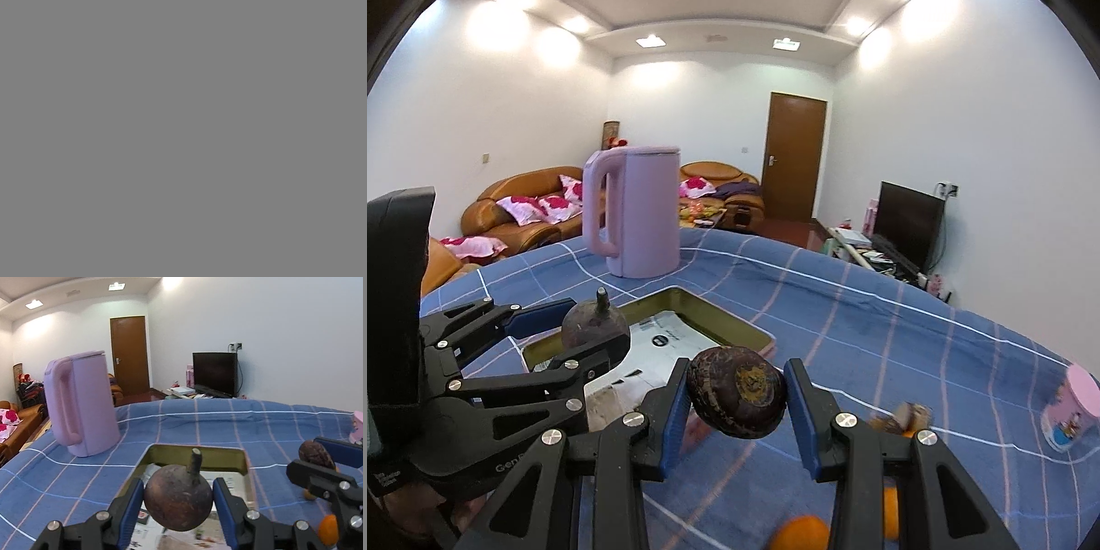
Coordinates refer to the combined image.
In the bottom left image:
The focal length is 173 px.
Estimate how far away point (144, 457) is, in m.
0.247
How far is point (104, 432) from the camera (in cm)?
34.9
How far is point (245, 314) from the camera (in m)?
1.270
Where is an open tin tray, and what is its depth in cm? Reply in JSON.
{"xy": [225, 459], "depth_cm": 26.1}
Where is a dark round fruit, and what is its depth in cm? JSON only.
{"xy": [179, 498], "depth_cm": 10.0}
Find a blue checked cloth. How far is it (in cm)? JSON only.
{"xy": [41, 471], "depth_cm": 26.9}
